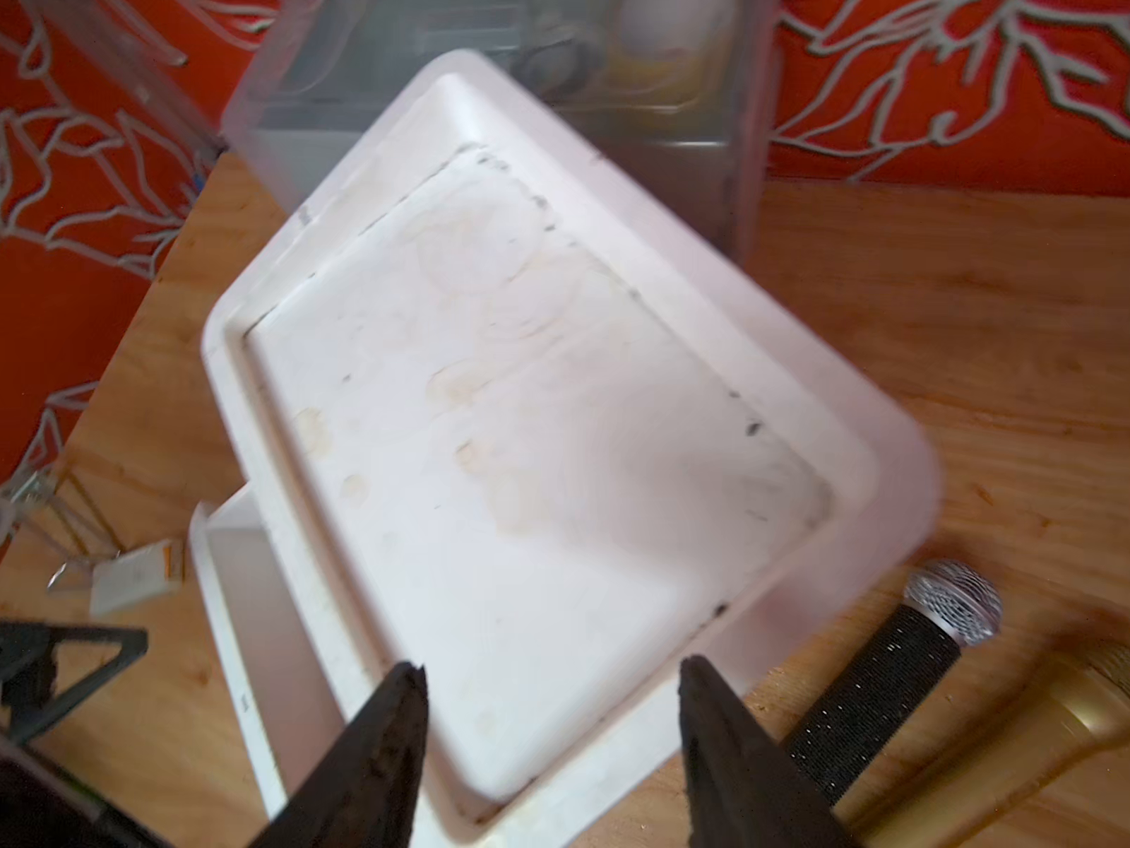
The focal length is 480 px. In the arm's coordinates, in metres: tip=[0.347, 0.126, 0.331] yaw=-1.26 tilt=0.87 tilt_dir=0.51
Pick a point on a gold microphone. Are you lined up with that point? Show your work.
Gold microphone: pixel (1097, 696)
Spot straight below the gripper: (601, 659)
Error right in the image ~ 0.265 m
Error up in the image ~ -0.025 m
Image right, in the arm's axes = (cos(yaw), sin(yaw)) = (cos(-1.26), sin(-1.26)) = (0.306, -0.952)
Image up, in the arm's axes = (-sin(yaw), cos(yaw)) = (0.952, 0.306)
Move = error right * image right + error up * image up = 0.265 * (0.306, -0.952) + (-0.025) * (0.952, 0.306) = (0.057, -0.260) m
Target = tip + move = (0.347, 0.126) + (0.057, -0.260) = (0.404, -0.134) m
Distance to move = sqrt(0.057**2 + (-0.260)**2) = 0.266 m
Lined up (within 0.02 m)? 0.266 >= 0.02, so no
